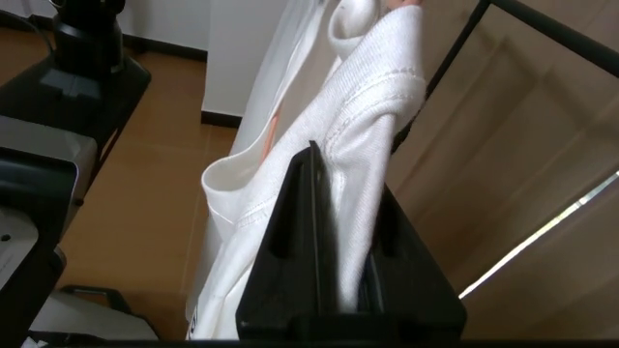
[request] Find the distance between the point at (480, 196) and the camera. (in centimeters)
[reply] roughly 85.8cm
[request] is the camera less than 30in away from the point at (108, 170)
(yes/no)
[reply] no
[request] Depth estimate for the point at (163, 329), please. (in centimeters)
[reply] roughly 102.2cm
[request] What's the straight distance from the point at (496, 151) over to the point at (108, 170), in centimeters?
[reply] roughly 150.5cm
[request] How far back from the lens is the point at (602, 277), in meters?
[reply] roughly 0.572m
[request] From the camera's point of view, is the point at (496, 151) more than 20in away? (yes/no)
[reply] yes
